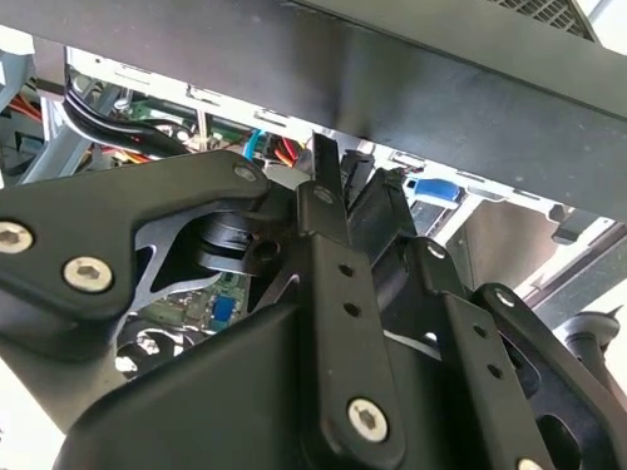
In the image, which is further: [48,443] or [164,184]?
[164,184]

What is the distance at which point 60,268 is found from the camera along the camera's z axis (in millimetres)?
70

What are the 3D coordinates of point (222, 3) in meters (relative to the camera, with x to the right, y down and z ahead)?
(-0.024, -0.060, 0.125)

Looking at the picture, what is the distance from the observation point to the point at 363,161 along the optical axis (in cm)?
16.3

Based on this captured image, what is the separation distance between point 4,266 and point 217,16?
0.09 meters

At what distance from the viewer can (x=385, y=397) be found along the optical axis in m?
0.07

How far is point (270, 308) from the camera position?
85 millimetres

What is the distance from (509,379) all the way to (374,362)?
1.10 inches

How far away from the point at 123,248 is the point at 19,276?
1.6cm

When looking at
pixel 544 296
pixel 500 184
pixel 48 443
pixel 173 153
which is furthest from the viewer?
pixel 173 153

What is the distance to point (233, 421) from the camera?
0.209ft

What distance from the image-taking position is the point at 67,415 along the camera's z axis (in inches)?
2.51

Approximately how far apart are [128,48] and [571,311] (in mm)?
201

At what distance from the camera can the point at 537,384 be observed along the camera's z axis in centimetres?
10.6

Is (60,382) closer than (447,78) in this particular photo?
Yes

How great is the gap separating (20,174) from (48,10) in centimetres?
32.1

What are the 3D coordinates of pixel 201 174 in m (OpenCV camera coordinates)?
(-0.024, -0.013, 0.106)

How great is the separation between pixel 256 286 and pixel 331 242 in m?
0.03

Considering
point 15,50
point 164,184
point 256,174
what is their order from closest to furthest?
point 164,184 < point 256,174 < point 15,50

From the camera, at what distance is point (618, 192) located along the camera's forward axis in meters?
0.16

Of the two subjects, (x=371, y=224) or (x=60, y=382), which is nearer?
(x=60, y=382)

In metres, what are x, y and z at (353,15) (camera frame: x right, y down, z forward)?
(0.010, -0.058, 0.127)

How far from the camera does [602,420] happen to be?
3.65 inches
